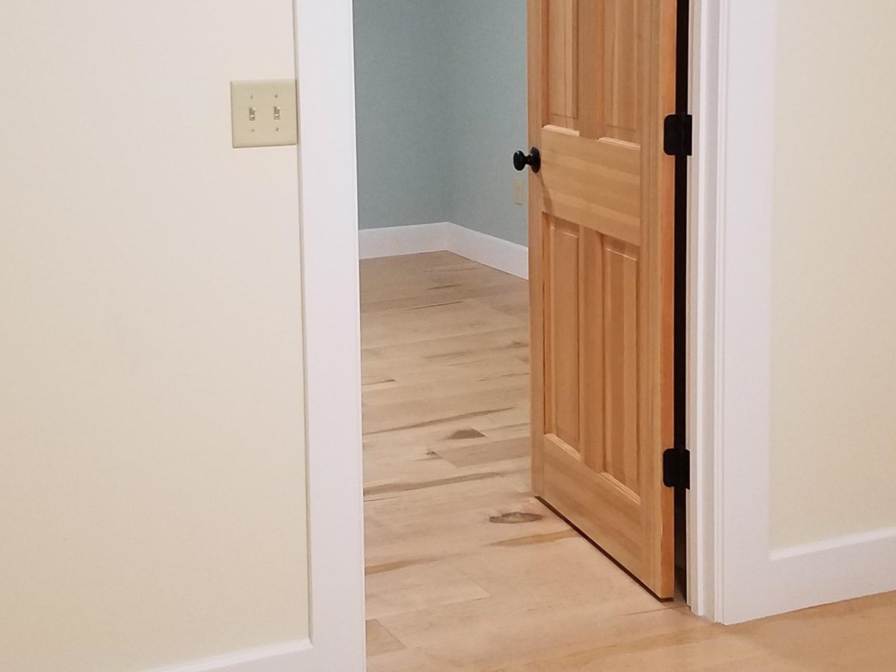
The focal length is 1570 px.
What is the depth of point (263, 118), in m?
2.80
